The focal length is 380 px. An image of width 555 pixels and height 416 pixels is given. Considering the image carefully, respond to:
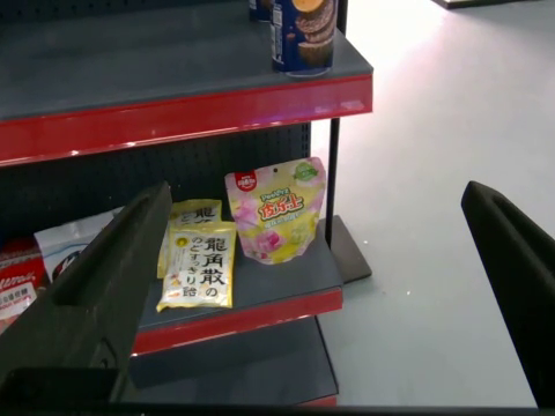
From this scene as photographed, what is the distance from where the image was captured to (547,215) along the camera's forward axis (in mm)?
1552

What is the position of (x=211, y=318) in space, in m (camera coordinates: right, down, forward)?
(-0.117, 0.197, 0.674)

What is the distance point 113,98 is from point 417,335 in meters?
1.163

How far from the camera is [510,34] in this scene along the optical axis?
2.707 meters

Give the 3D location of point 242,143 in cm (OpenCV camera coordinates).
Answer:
(-7.6, -13.9, 82.5)

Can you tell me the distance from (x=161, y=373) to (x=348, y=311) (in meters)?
0.618

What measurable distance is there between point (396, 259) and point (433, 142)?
2.584 feet

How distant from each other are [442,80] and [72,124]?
2368 mm

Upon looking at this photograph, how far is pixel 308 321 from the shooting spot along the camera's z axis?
107.9 cm

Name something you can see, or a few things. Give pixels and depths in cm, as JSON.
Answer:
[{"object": "snack bags", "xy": [200, 266], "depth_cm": 71.6}]

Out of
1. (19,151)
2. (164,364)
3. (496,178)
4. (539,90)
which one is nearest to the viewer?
(19,151)

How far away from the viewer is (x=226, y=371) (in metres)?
1.001

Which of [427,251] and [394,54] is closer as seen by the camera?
[427,251]

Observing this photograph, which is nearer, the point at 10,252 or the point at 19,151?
the point at 19,151

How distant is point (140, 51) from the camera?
46.2 centimetres

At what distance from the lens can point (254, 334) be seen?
106.2 centimetres

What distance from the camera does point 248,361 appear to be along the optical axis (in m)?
1.016

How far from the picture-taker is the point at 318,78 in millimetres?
394
